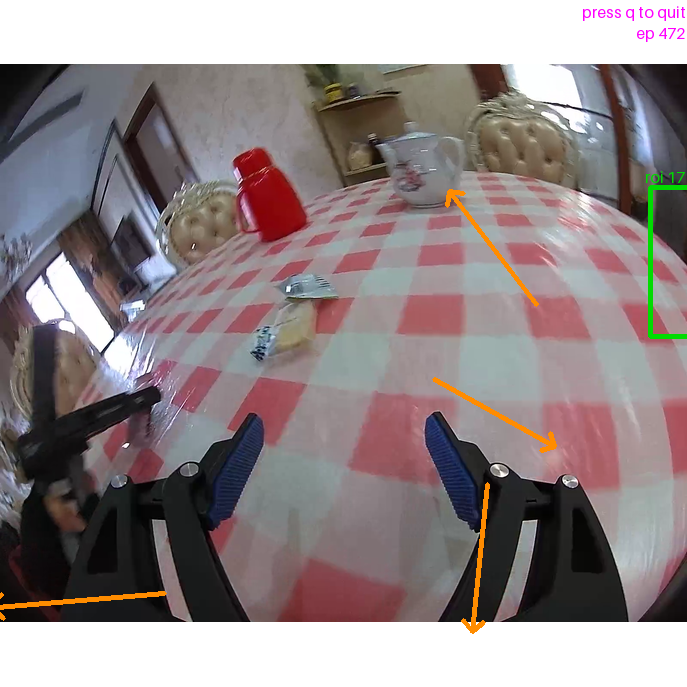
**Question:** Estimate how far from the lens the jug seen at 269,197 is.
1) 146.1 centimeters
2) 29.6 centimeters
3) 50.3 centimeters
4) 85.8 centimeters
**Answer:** 3) 50.3 centimeters

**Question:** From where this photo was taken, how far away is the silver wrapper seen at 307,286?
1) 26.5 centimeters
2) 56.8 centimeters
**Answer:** 1) 26.5 centimeters

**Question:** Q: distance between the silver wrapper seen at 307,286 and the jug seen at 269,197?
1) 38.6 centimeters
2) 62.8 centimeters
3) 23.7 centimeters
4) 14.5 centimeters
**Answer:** 1) 38.6 centimeters

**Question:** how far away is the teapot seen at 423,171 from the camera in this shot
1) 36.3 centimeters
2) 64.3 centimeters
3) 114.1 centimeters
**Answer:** 1) 36.3 centimeters

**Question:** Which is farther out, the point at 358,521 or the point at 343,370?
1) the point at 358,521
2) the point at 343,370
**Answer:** 2) the point at 343,370

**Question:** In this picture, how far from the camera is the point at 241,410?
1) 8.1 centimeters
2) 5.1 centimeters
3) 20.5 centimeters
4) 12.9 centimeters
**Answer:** 3) 20.5 centimeters

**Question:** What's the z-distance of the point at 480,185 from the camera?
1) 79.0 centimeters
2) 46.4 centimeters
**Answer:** 2) 46.4 centimeters

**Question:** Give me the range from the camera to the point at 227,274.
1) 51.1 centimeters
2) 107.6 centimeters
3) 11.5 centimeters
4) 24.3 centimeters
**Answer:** 1) 51.1 centimeters

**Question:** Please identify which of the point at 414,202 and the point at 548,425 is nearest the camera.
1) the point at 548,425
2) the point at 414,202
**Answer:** 1) the point at 548,425

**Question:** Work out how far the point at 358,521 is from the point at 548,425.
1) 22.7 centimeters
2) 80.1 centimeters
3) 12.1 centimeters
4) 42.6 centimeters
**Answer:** 3) 12.1 centimeters

